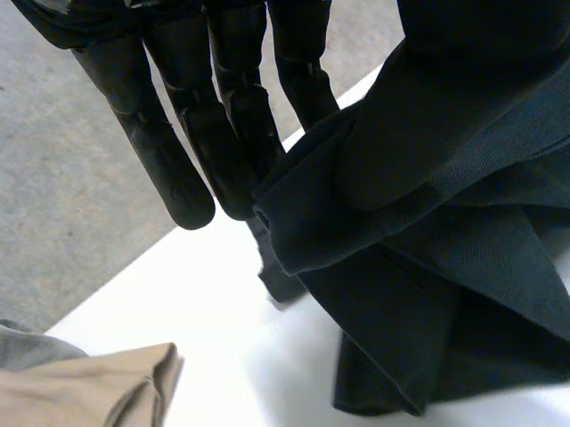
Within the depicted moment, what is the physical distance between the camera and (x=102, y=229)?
58.3 centimetres

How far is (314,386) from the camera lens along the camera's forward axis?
0.623 feet

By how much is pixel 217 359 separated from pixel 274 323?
49 mm

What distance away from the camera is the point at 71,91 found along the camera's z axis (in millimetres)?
539

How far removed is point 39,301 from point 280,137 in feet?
1.687

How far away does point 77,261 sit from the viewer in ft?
1.870

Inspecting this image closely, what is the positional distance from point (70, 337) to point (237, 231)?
26.5 centimetres

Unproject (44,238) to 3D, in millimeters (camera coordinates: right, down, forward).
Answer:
(-379, 35, 545)

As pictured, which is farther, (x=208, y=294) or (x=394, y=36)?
(x=394, y=36)

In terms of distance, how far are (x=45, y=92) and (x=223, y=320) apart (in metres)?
0.478

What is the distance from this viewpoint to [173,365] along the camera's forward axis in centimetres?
25.3

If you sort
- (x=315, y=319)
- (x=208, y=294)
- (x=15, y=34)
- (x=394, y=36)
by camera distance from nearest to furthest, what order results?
(x=315, y=319) < (x=208, y=294) < (x=15, y=34) < (x=394, y=36)

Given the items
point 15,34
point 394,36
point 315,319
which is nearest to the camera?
point 315,319

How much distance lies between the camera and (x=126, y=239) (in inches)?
23.73

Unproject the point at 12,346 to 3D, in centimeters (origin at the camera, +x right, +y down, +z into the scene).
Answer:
(-28.6, 13.6, 36.3)

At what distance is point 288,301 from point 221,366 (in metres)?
0.065

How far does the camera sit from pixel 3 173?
51.1 centimetres

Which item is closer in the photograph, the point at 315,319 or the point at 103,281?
the point at 315,319

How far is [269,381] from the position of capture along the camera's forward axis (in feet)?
0.686

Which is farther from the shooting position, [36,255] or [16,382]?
[36,255]

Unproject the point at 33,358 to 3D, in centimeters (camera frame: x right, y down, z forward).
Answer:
(-25.0, 14.0, 34.2)

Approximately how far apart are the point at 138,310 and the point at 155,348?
0.552ft

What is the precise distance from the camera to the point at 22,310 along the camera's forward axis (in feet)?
1.777
